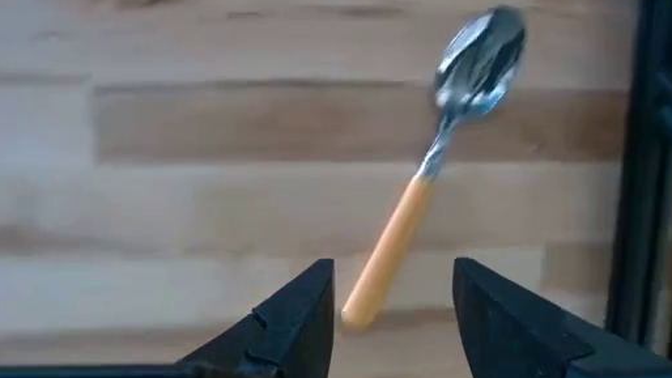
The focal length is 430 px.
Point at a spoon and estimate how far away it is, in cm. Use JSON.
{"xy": [437, 162], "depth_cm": 25.0}
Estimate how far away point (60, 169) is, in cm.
21.3
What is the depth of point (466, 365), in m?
0.280
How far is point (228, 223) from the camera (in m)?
0.234
